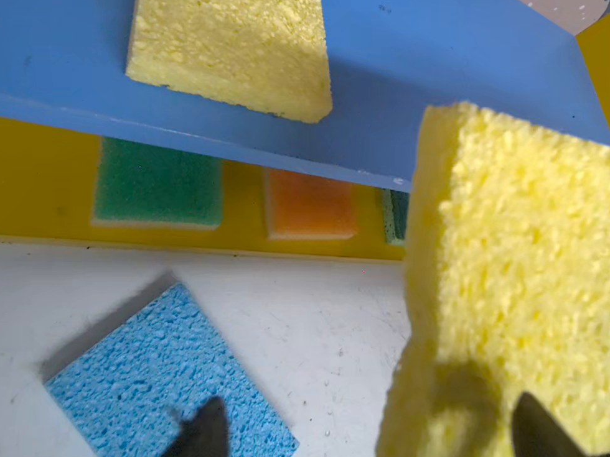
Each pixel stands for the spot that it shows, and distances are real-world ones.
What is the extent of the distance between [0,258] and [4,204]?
0.087ft

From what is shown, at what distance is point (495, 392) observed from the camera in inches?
3.85

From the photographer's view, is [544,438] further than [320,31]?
No

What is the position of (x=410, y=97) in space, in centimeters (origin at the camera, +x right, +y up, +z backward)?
(6.0, 7.0, -22.5)

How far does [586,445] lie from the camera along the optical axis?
109 millimetres

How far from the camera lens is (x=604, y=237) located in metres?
0.10

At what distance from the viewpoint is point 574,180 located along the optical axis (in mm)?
96

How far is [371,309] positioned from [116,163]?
0.21 metres

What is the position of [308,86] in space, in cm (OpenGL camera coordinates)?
(0.2, 5.6, -17.2)

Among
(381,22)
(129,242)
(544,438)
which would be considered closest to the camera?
(544,438)

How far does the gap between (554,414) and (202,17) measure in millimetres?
164

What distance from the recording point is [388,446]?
106mm

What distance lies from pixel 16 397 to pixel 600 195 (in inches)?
10.58

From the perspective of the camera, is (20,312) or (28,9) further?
(20,312)

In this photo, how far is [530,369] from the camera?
0.327 ft

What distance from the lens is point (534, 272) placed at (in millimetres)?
97

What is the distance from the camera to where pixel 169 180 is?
268 mm

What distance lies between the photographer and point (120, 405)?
24.5cm

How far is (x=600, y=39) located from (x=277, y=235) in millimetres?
362

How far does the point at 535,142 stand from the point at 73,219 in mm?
248

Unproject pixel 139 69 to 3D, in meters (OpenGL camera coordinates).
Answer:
(-0.055, 0.052, -0.149)

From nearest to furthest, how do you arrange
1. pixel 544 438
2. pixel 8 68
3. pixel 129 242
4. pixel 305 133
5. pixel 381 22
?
1. pixel 544 438
2. pixel 8 68
3. pixel 305 133
4. pixel 381 22
5. pixel 129 242

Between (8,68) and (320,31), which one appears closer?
(8,68)
